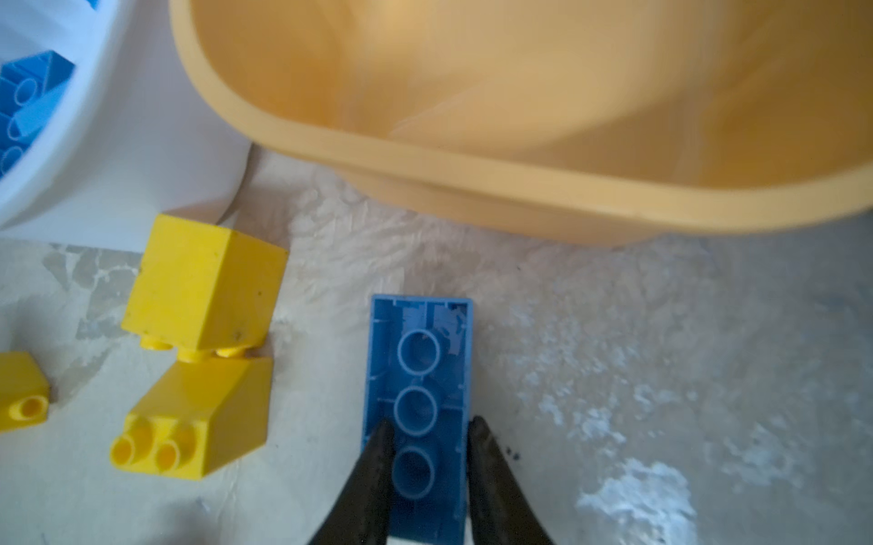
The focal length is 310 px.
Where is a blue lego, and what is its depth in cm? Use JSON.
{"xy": [419, 328], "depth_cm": 9.2}
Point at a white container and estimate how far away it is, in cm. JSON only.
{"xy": [134, 152], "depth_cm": 8.9}
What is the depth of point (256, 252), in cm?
11.2
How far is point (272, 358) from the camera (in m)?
0.124
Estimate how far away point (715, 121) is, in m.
0.101
